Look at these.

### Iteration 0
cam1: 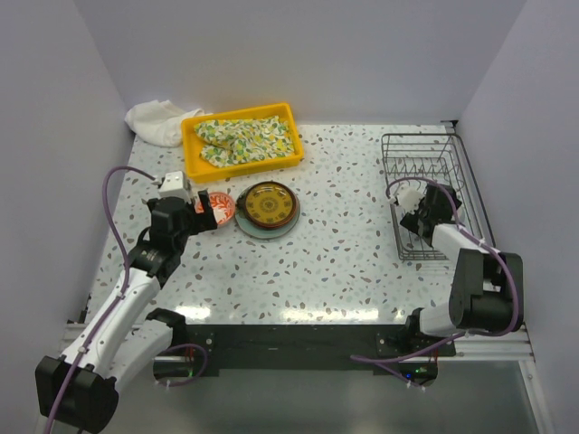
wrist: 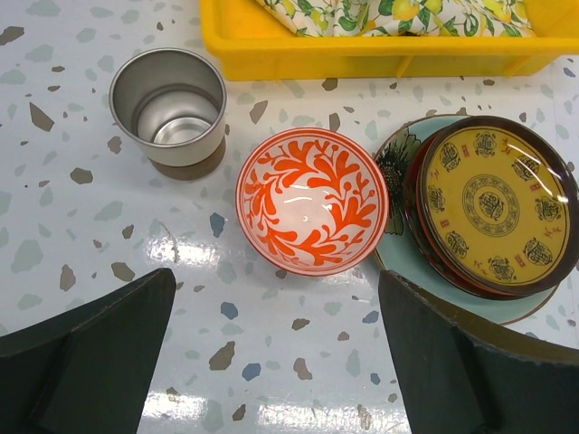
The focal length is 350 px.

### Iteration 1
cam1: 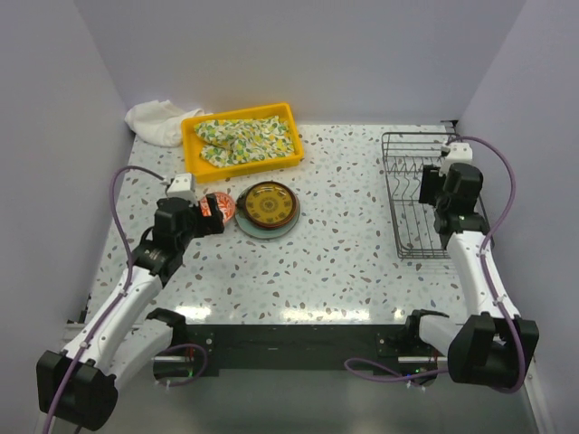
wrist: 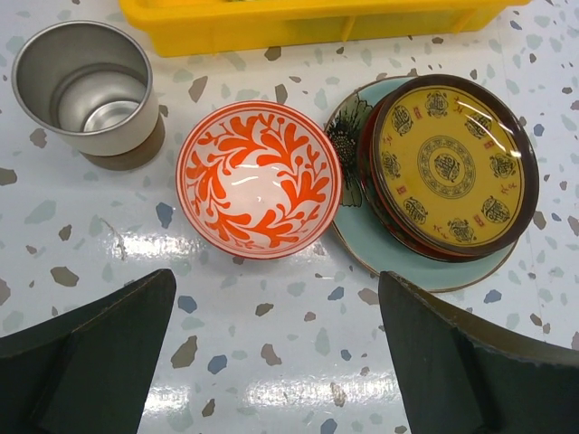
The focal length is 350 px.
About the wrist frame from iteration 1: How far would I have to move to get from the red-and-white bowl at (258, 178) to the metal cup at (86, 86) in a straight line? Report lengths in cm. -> 14.6 cm
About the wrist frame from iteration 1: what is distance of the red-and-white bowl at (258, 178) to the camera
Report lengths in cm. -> 28.7 cm
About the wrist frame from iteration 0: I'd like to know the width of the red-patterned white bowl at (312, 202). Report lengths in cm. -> 11.4 cm
